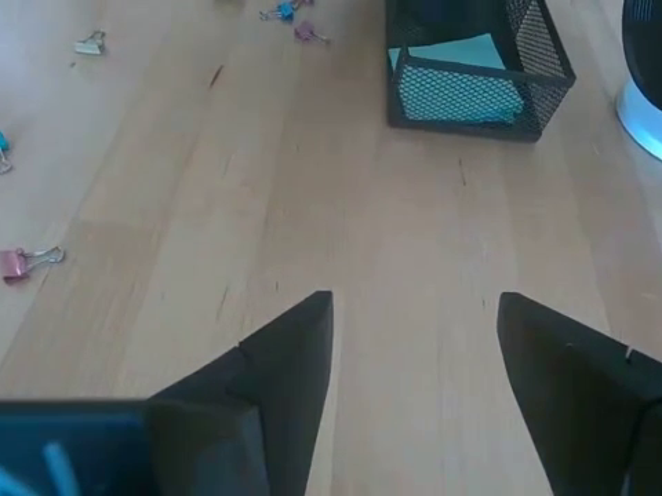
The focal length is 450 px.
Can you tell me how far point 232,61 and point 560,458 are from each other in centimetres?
30.9

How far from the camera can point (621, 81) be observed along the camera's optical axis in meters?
0.335

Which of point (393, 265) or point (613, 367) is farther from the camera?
point (393, 265)

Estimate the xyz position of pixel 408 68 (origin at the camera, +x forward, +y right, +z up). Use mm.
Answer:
(258, 46, 105)

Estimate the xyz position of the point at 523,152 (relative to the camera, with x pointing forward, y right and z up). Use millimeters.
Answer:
(287, 128, 64)

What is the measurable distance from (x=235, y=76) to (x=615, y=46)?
0.319 meters

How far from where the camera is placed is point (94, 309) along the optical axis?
212 millimetres

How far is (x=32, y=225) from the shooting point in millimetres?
234

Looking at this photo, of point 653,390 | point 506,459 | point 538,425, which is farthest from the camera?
point 506,459

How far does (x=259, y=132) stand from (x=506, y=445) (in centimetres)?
21.7

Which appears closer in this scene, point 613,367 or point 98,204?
point 613,367

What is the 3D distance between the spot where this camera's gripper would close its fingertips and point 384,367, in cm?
10.6

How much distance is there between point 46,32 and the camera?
12.32 inches

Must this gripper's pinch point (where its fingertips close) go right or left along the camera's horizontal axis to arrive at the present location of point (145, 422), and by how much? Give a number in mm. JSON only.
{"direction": "left", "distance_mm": 34}

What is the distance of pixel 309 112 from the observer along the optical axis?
0.956 feet

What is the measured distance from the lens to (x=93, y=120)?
0.274 m

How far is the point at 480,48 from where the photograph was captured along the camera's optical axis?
0.311 meters

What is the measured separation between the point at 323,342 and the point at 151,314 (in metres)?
0.140

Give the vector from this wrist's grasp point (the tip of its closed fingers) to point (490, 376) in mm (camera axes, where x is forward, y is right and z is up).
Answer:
(99, 56, -43)

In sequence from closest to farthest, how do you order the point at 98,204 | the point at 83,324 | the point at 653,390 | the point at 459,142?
the point at 653,390
the point at 83,324
the point at 98,204
the point at 459,142

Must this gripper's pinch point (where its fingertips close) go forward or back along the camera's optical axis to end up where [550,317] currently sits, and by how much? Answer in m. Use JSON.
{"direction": "back", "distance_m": 0.023}

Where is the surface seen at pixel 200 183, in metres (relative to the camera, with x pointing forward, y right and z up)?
(0.255, -0.072, 0.036)

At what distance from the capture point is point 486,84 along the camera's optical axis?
260 mm

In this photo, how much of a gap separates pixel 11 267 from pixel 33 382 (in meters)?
0.058

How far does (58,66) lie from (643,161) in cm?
39.2

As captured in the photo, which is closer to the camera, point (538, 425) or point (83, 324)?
point (538, 425)

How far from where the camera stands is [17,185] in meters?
0.246
